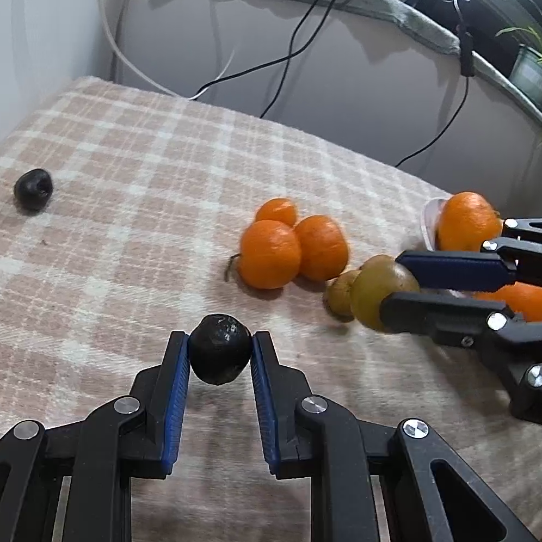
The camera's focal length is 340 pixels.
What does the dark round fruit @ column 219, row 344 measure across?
2.2 cm.

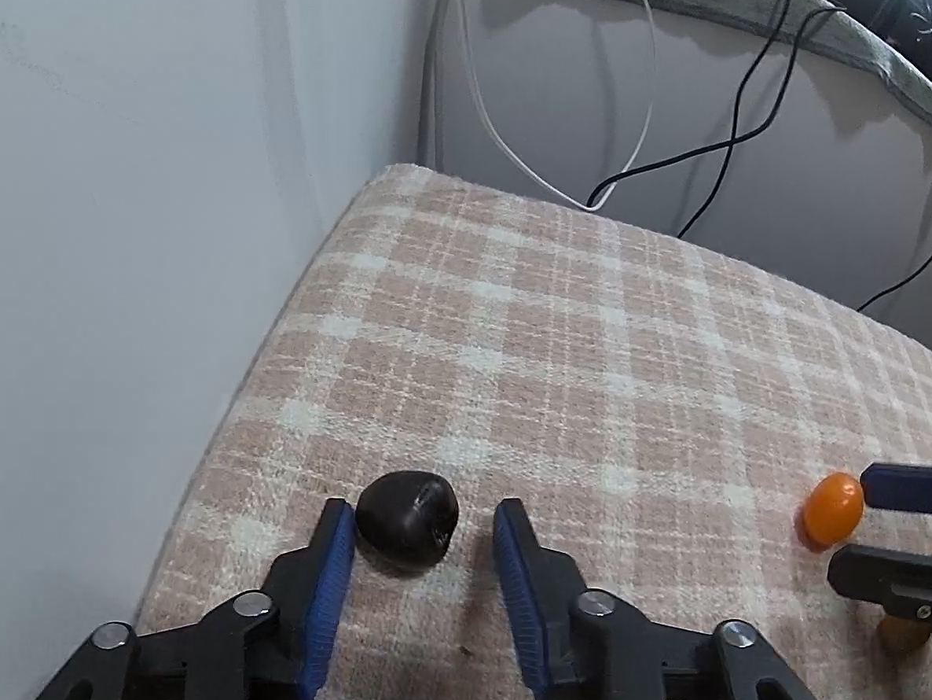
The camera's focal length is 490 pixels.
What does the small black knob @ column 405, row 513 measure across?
2.4 cm.

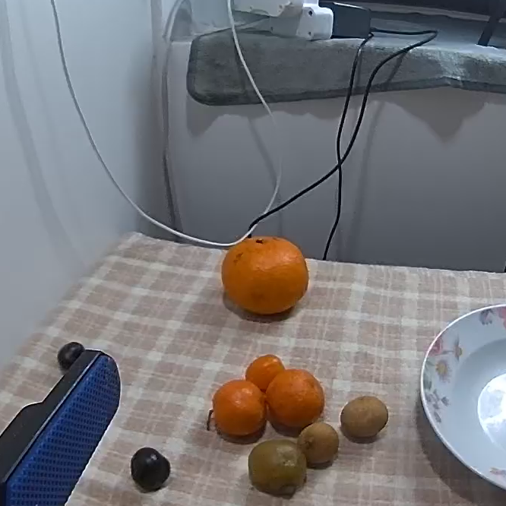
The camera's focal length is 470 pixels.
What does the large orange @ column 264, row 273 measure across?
7.2 cm.

